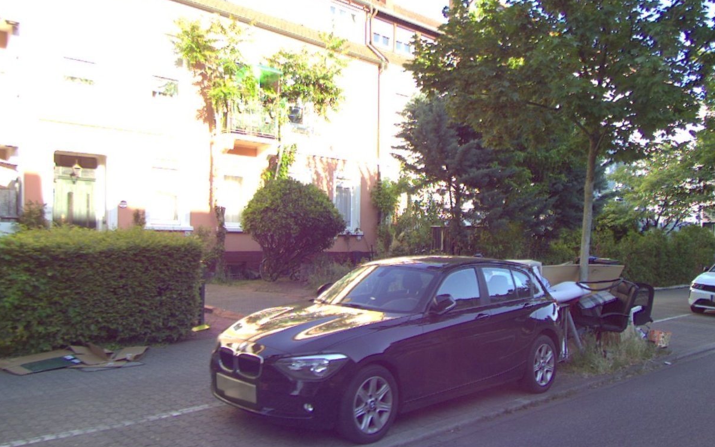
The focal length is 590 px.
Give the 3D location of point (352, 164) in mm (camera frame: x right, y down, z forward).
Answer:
(-207, -2068, 21891)

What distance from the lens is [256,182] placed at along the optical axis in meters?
18.8

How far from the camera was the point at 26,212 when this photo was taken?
43.8ft

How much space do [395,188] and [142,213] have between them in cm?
934

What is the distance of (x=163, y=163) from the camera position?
16797 millimetres

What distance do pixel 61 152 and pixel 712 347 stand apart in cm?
1520

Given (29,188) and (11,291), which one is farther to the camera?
(29,188)

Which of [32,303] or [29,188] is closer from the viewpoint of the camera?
[32,303]

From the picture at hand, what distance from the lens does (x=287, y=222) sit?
1520cm

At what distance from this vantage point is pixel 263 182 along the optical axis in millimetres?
18971

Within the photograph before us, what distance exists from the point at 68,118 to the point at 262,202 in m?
5.34

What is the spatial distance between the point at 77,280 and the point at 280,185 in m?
8.36

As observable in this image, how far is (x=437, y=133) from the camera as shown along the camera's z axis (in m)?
13.7

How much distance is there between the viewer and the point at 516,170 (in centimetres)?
1500

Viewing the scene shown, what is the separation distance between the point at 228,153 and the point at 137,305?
34.3ft

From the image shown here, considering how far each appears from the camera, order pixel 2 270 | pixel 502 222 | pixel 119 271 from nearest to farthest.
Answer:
pixel 2 270 → pixel 119 271 → pixel 502 222

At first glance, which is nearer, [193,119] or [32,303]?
[32,303]

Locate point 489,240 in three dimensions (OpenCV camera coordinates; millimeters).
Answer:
(3148, 392, 14690)

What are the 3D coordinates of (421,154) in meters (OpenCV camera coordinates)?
(1.49, -1.57, 14.29)

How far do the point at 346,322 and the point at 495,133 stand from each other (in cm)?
633

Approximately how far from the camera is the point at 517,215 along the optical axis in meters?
14.3

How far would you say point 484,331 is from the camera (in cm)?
579

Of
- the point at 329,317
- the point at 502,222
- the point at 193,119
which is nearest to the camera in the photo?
the point at 329,317
